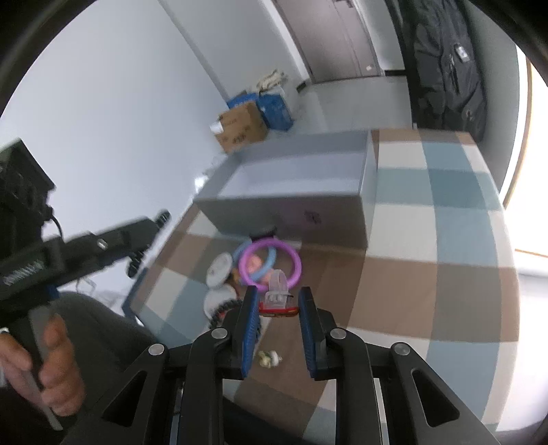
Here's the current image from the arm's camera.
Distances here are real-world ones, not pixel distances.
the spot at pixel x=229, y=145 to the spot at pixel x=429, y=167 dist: 45.4in.
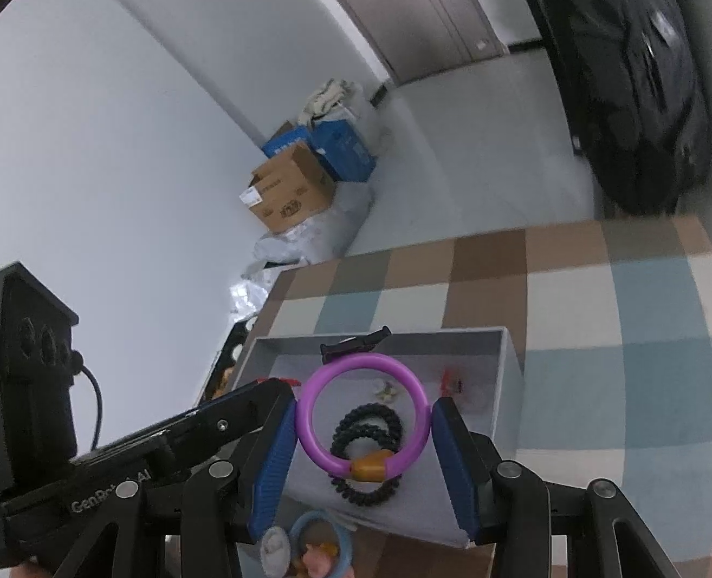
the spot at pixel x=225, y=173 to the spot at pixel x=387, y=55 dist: 65.8in.
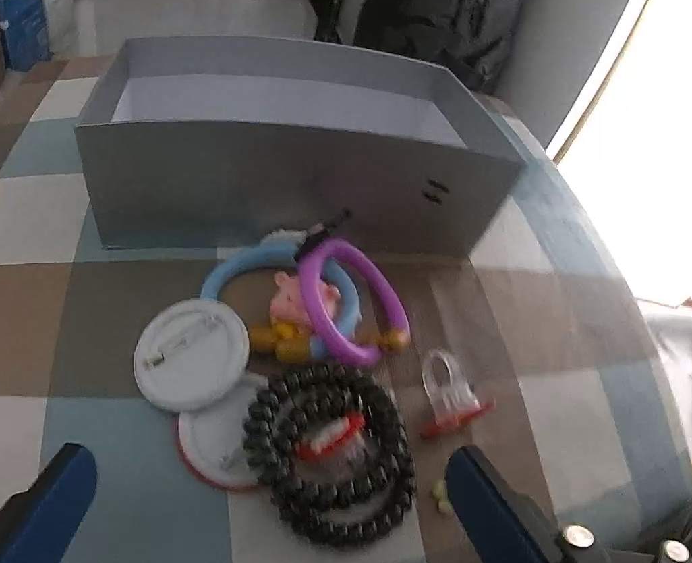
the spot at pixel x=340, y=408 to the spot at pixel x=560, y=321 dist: 5.6in.
